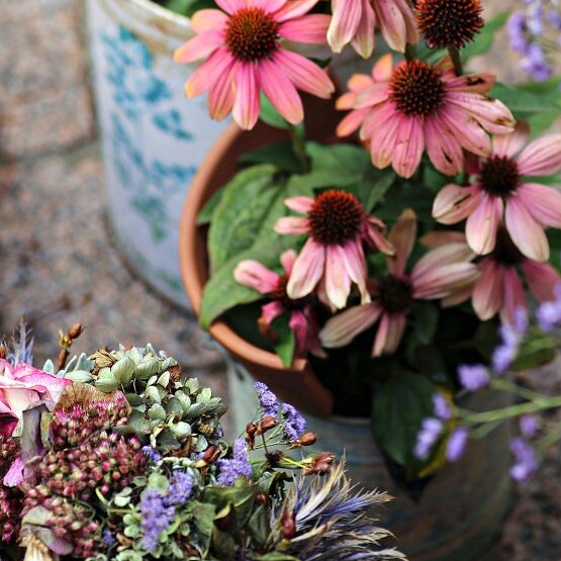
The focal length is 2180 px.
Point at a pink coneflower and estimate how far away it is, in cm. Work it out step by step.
Location: (430, 117)
Opposite edges: (363, 122), (508, 110)
Size in pixels = sqrt((508 - 363)^2 + (122 - 110)^2) = 145 px
Real size: about 7.0 cm
Depth = focal length * real size / size in pixels = 2180 * 7.0 / 145 = 105.2 cm
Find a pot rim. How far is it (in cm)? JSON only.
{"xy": [177, 17], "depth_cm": 124.8}
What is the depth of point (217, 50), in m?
1.073
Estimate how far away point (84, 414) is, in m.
0.934
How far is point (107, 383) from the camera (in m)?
0.959
